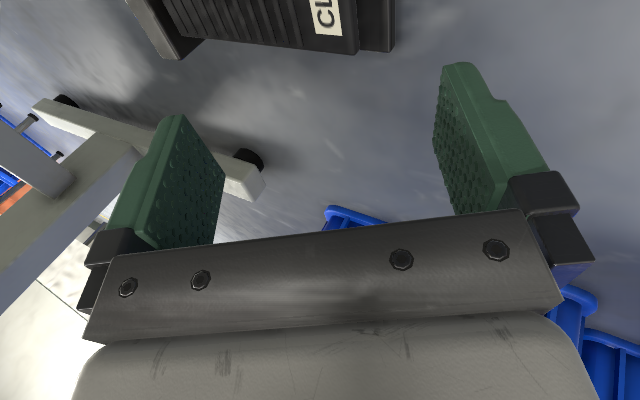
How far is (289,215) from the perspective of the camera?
0.657 metres

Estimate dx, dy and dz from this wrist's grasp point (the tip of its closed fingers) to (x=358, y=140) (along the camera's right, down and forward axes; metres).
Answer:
(0.046, -0.039, 0.232)

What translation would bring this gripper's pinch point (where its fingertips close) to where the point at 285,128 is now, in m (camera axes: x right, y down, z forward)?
(-0.043, -0.065, 0.283)

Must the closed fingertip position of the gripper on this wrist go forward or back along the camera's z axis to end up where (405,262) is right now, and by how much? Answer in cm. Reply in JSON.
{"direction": "back", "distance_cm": 6.6}

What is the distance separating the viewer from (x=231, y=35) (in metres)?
0.254

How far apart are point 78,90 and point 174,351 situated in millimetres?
822

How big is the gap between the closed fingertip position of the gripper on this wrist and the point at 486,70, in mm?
172

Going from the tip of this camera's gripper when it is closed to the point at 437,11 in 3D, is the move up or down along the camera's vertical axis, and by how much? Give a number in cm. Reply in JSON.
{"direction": "up", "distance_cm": 9.9}

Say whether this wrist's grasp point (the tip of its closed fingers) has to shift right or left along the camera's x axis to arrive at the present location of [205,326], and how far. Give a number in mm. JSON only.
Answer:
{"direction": "left", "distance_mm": 21}

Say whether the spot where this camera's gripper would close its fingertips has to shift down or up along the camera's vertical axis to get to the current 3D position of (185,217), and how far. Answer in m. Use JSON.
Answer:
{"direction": "down", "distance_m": 0.035}

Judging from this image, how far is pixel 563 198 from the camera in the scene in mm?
69

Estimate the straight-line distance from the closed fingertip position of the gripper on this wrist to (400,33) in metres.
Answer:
0.160

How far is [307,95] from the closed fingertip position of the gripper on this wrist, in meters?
0.230

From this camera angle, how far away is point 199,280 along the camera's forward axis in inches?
2.70

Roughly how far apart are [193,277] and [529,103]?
262mm

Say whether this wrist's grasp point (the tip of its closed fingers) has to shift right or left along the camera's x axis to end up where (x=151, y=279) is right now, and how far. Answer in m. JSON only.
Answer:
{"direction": "left", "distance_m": 0.037}

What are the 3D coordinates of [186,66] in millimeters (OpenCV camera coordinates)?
(-173, -173, 408)

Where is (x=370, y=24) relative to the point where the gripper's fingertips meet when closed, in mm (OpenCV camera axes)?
(39, -100, 103)

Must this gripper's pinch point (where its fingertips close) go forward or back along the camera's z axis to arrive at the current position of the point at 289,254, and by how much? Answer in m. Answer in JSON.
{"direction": "back", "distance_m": 0.060}

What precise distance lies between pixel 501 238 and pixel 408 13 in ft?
0.711
